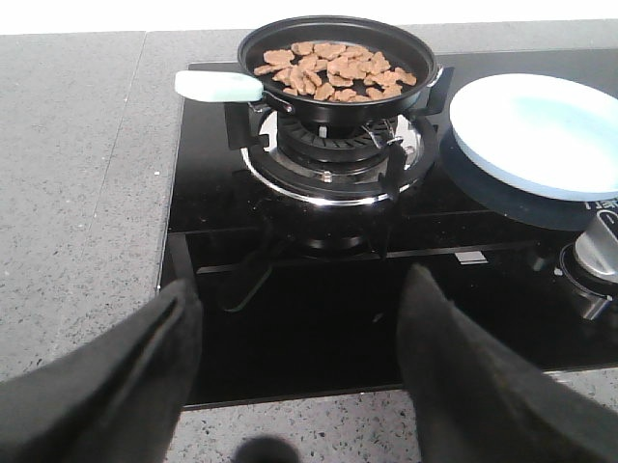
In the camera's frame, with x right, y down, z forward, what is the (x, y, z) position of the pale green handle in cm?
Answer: (-6.7, -7.6, 29.2)
